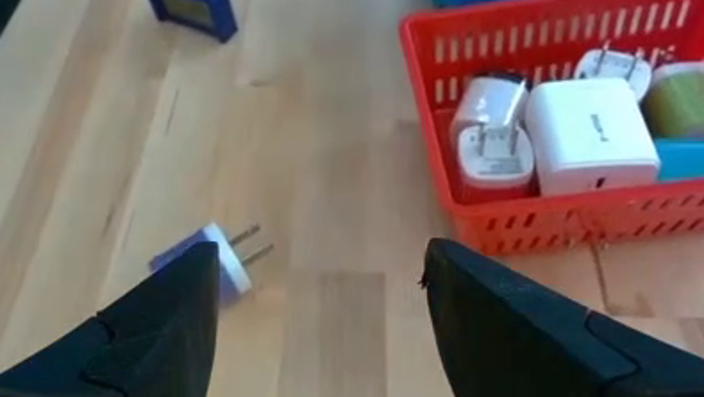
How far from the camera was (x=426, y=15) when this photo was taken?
0.897ft

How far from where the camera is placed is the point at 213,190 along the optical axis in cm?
30.0

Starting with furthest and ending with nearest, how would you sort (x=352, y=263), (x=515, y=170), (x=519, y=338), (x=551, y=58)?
(x=551, y=58) → (x=352, y=263) → (x=515, y=170) → (x=519, y=338)

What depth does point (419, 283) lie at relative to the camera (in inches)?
10.34

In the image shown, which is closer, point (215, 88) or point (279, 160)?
point (279, 160)

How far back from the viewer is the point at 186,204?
0.971 feet

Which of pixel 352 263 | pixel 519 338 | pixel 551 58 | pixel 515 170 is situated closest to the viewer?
pixel 519 338

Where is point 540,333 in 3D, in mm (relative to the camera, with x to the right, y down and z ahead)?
(22, 16, 73)

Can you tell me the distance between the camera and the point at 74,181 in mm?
311

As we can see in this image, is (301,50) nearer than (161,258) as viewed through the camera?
No

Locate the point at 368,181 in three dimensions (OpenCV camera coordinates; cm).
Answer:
(0.8, -0.9, 29.6)

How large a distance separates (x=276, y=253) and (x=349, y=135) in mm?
79

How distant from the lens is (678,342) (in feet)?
0.791

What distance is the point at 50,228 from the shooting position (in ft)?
0.965

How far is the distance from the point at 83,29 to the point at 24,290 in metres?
0.203

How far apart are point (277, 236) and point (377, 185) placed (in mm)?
56

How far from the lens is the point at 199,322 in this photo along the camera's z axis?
8.5 centimetres

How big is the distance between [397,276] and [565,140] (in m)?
0.090

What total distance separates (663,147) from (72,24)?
37.1 cm

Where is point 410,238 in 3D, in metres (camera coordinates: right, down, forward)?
(0.026, 0.018, 0.276)

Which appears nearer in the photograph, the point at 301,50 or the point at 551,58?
the point at 551,58

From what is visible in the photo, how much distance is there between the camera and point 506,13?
27.5 centimetres
